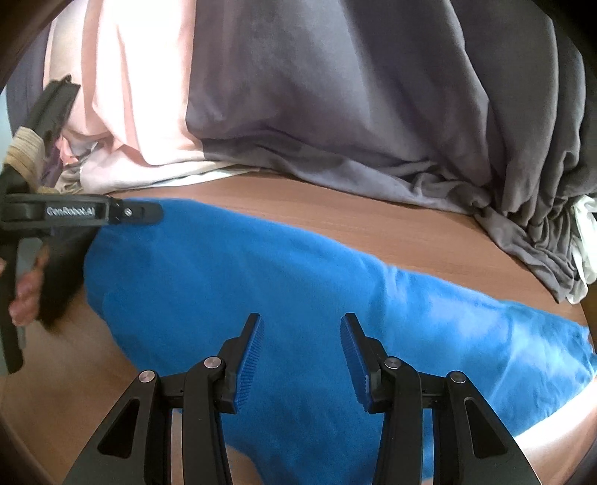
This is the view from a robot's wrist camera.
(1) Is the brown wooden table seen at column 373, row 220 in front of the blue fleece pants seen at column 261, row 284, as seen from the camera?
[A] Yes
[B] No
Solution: [B] No
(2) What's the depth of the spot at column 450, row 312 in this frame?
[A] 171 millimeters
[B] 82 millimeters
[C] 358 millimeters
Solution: [A] 171 millimeters
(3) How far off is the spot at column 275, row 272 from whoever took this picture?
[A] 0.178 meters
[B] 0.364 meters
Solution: [A] 0.178 meters
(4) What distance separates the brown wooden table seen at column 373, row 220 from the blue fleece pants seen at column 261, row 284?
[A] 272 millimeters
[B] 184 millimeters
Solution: [B] 184 millimeters
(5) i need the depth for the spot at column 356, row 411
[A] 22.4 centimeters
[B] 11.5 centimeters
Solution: [B] 11.5 centimeters
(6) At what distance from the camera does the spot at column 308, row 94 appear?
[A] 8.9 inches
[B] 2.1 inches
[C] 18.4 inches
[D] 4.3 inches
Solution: [A] 8.9 inches
